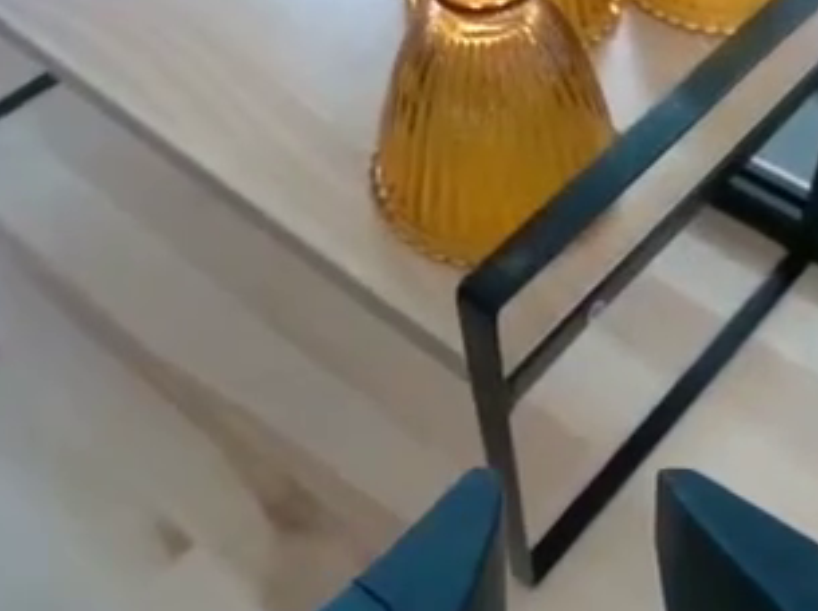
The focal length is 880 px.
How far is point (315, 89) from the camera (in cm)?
26.3
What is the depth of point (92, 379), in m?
0.386
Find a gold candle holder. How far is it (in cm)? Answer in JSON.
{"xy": [494, 129], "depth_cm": 20.6}
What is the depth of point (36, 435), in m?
0.371
